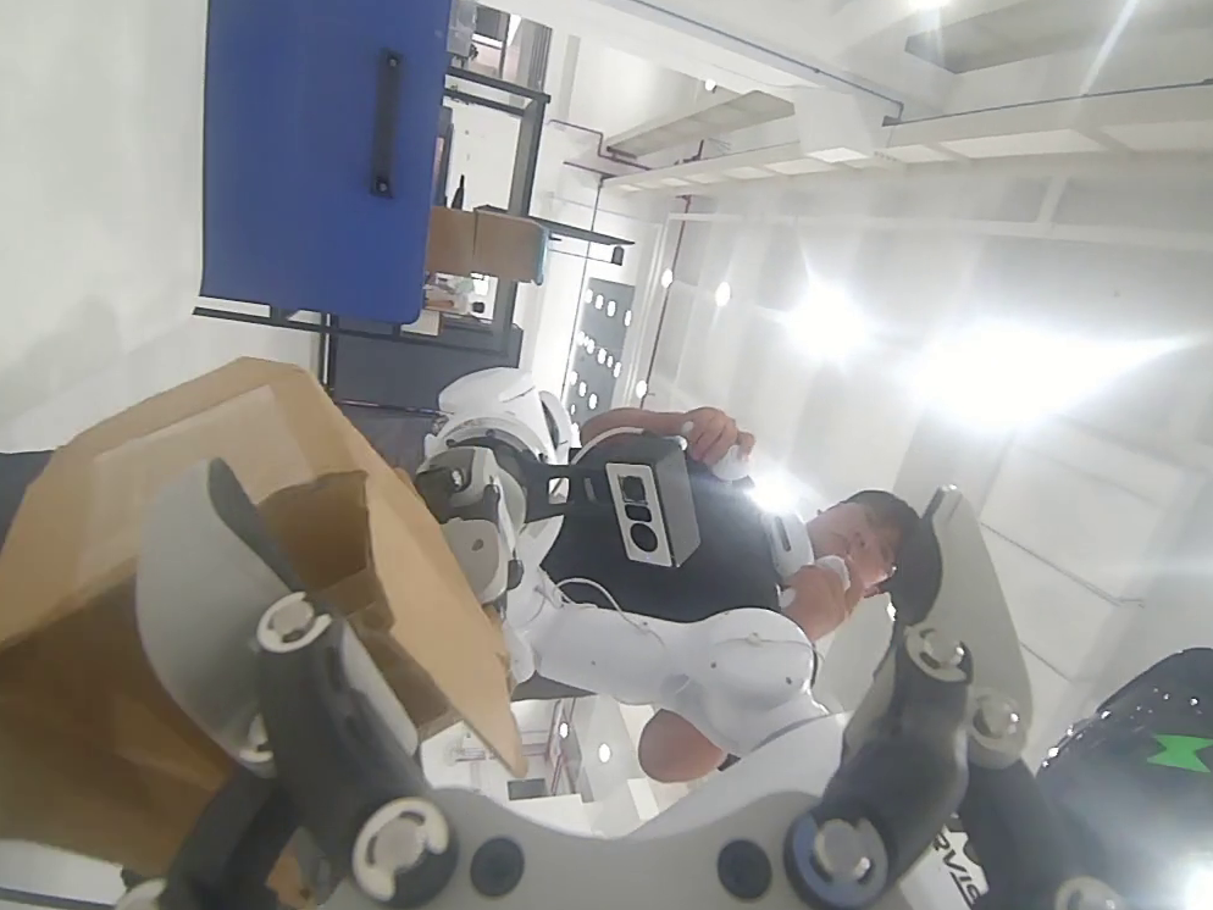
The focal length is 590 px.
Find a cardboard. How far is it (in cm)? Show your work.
Pixel: (467, 243)
Edges: (483, 274), (489, 211)
Size in the image = √((489 − 483)² + (274 − 211)²) = 63 px
Physical size ≈ 8.2 cm
Distance = focal length × physical size / size in the image = 590 × 8.2 / 63 = 76.8 cm
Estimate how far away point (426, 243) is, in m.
0.656
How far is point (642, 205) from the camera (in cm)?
773.3
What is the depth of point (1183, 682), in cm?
45.3
